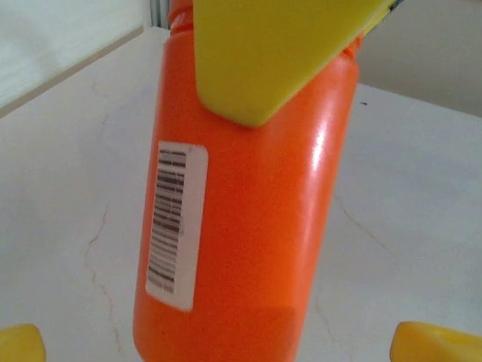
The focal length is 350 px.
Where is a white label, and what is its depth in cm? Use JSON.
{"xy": [181, 161], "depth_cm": 8.2}
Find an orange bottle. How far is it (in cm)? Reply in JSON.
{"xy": [239, 195], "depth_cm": 7.8}
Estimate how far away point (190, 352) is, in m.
0.088
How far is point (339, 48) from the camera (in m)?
0.055
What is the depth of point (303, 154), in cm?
7.7
